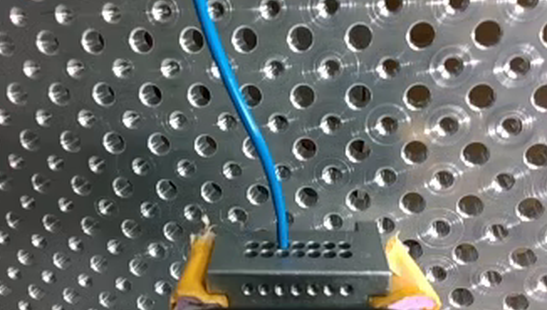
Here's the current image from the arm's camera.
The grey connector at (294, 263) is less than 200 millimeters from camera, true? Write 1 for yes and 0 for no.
1
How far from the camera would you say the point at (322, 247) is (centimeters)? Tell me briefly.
The point at (322, 247) has a depth from the camera of 12 centimeters.
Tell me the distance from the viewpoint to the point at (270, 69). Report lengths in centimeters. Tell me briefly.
The z-distance from the camera to the point at (270, 69) is 18 centimeters.
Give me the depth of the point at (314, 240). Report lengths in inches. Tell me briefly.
From where the picture was taken, the point at (314, 240) is about 5 inches away.
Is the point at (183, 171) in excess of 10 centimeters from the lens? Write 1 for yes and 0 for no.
1
